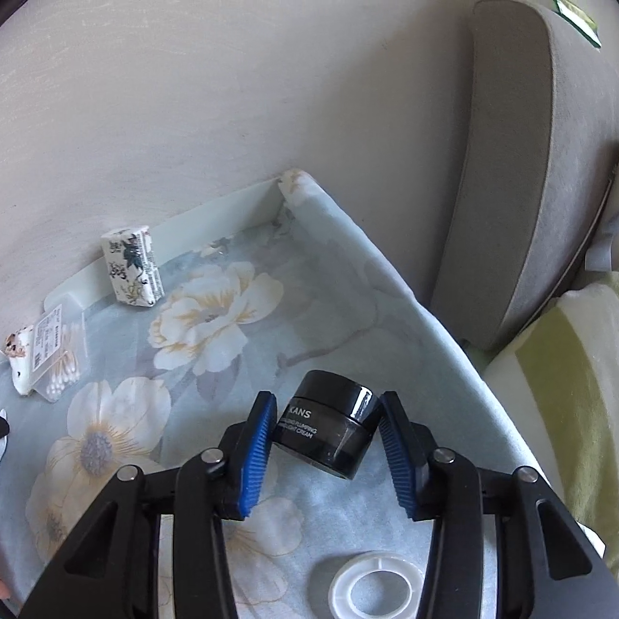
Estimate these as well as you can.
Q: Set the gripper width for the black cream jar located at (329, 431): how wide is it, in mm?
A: 33 millimetres.
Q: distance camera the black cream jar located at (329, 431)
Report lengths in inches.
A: 3.6 inches.
